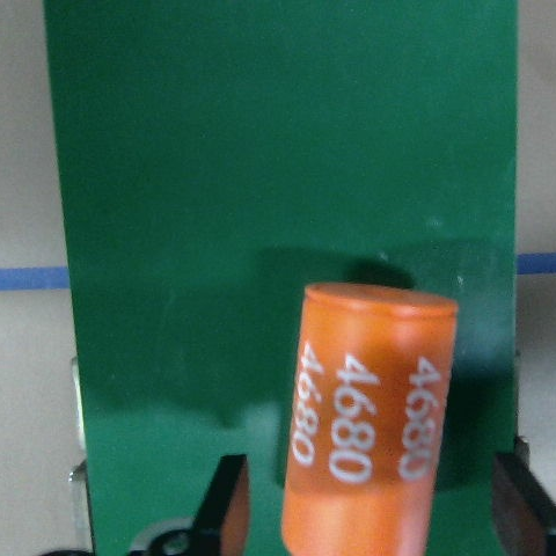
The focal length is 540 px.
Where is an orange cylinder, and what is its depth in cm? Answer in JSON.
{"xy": [373, 344], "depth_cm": 14.5}
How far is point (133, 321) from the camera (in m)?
0.176
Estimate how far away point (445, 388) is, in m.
0.160
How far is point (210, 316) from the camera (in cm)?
17.8
